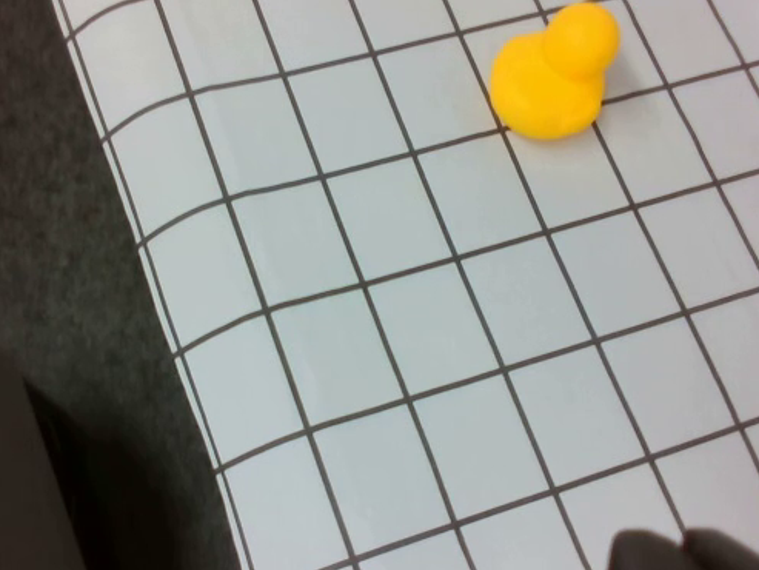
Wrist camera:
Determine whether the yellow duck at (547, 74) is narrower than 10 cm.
Yes.
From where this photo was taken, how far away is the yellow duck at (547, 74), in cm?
The yellow duck at (547, 74) appears at a camera distance of 37.7 cm.
